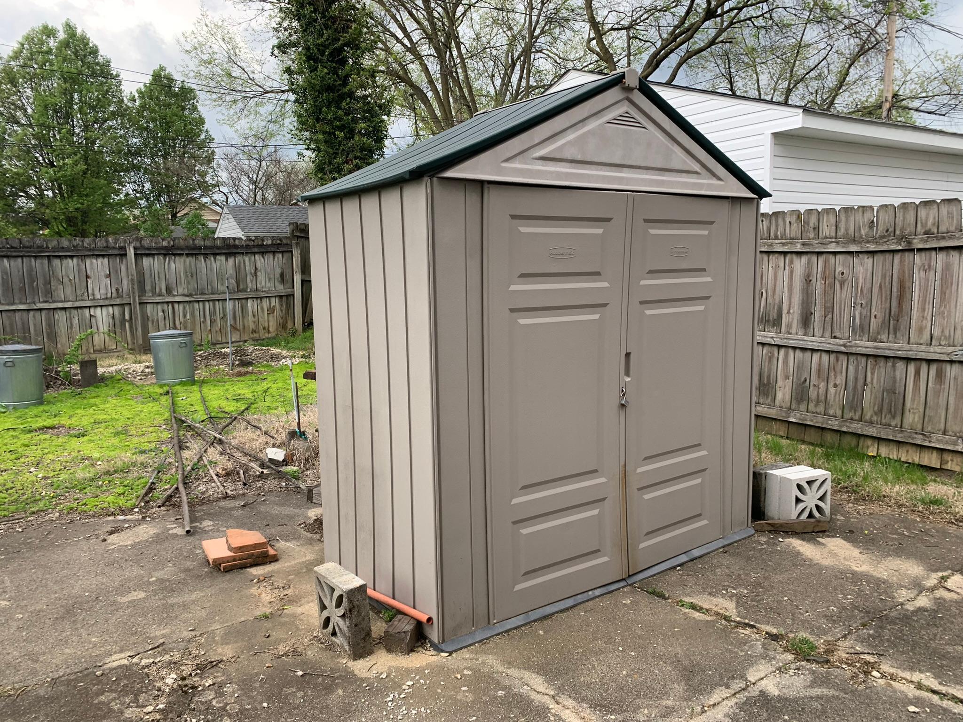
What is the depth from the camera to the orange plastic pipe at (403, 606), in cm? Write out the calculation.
Edge pixels: (366, 591), (433, 622)
Physical size across the line of sight ≈ 34.8 cm
Size in pixels = √((433 − 366)² + (622 − 591)²) = 74 px
Focal length ≈ 700 px
Distance from the camera = focal length × physical size ÷ size in pixels = 700 × 34.8 ÷ 74 = 329.2 cm
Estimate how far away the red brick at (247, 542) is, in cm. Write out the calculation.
Edge pixels: (226, 543), (266, 539)
Physical size across the line of sight ≈ 24.4 cm
Size in pixels = √((266 − 226)² + (543 − 539)²) = 40 px
Distance from the camera = focal length × physical size ÷ size in pixels = 700 × 24.4 ÷ 40 = 427.0 cm
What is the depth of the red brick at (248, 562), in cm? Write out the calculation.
Edge pixels: (219, 569), (277, 552)
Physical size across the line of sight ≈ 35.8 cm
Size in pixels = √((277 − 219)² + (569 − 552)²) = 60 px
Distance from the camera = focal length × physical size ÷ size in pixels = 700 × 35.8 ÷ 60 = 417.7 cm
